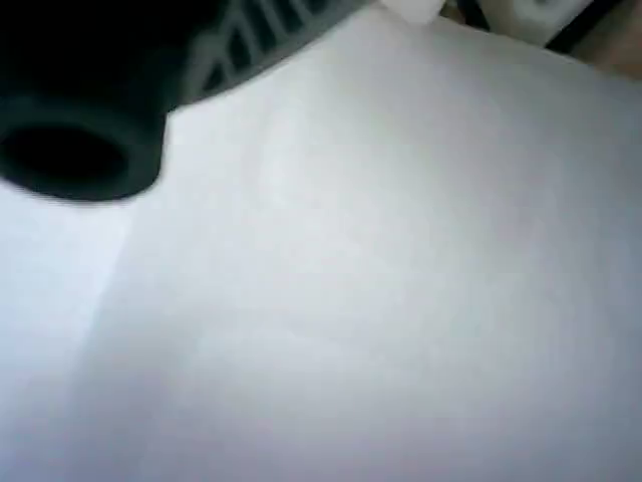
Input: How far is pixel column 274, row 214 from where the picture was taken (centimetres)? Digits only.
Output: 19.3
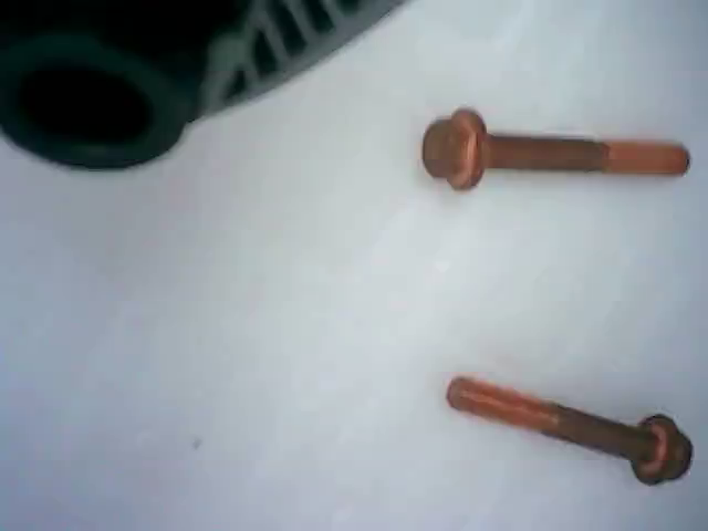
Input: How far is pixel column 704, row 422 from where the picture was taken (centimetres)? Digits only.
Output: 20.2
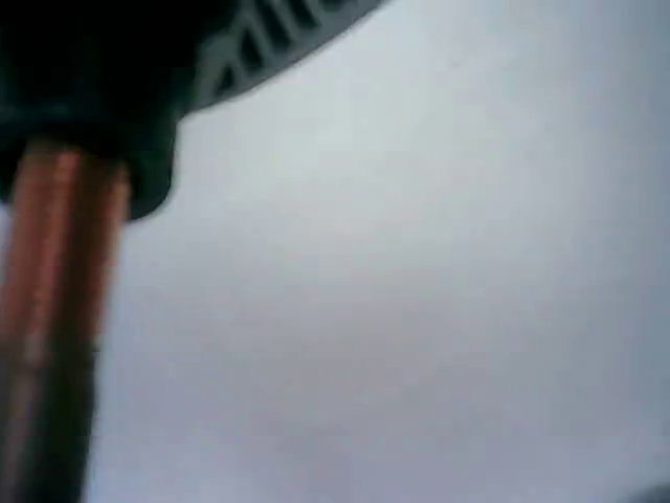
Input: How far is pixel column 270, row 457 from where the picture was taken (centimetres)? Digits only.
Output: 19.7
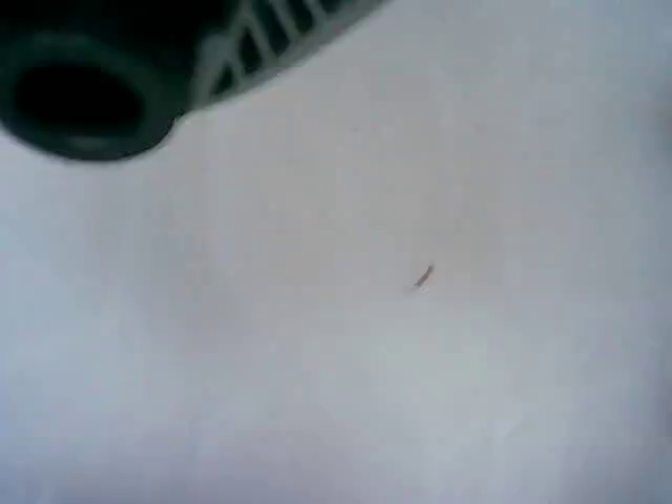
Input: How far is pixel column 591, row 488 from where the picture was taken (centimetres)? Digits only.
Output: 19.0
